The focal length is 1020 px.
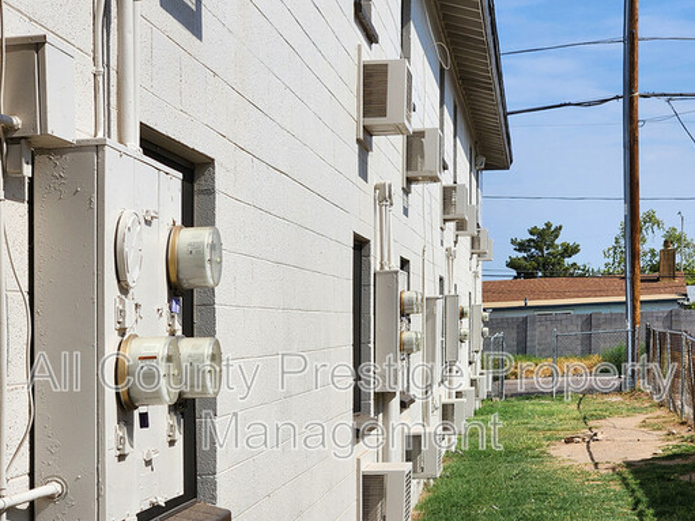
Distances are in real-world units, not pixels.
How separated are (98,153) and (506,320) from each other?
1481 inches

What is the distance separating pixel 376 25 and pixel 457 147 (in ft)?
33.3

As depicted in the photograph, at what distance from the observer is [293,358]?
5.69 meters

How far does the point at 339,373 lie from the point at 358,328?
1.50 metres

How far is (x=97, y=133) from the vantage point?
3.09m

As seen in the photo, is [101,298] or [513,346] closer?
[101,298]

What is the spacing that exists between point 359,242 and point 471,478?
5963 millimetres

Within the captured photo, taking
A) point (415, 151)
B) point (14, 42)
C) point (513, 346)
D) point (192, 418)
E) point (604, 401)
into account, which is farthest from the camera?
point (513, 346)

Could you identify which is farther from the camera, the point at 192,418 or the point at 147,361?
the point at 192,418

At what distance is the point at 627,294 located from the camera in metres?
26.5

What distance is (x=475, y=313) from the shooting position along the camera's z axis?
21.7 m

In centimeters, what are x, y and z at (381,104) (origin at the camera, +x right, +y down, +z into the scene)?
(27, -122, 800)

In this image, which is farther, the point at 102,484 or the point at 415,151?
the point at 415,151

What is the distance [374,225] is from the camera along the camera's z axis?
8.71m

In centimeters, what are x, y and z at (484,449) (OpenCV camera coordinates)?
(221, 304, 1641)

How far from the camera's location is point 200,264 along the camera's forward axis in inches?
133

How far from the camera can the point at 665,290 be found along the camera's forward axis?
52.3 metres

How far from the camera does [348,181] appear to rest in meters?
7.49

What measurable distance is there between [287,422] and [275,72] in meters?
1.88

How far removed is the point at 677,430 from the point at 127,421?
15.9 metres

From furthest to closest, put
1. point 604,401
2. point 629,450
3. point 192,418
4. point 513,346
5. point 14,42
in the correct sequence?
point 513,346 > point 604,401 > point 629,450 > point 192,418 > point 14,42

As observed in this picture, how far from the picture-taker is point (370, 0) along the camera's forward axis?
320 inches

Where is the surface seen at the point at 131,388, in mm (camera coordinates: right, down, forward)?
(-613, 362, 2900)
